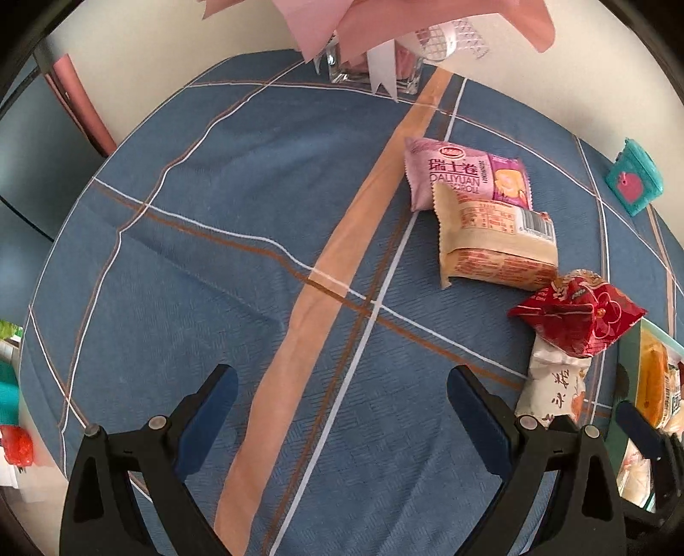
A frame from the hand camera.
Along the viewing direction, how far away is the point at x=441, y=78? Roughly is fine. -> ~25 cm.
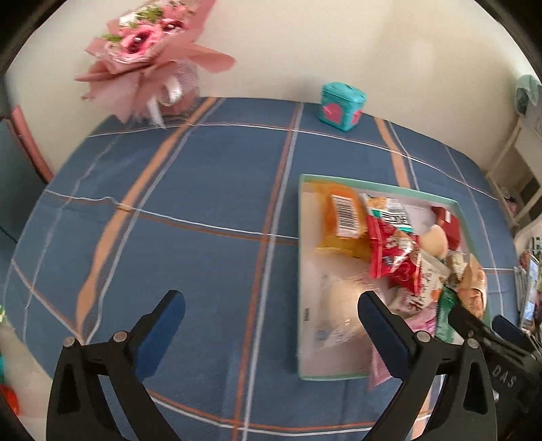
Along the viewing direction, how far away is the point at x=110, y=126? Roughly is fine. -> ~43 cm.
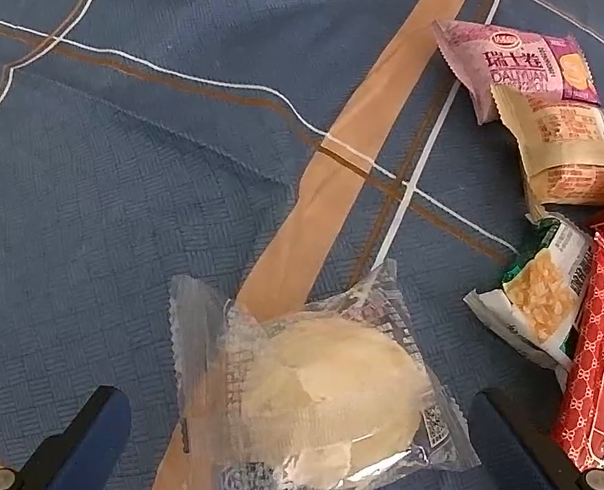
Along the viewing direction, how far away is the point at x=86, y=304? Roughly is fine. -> ~15 cm.
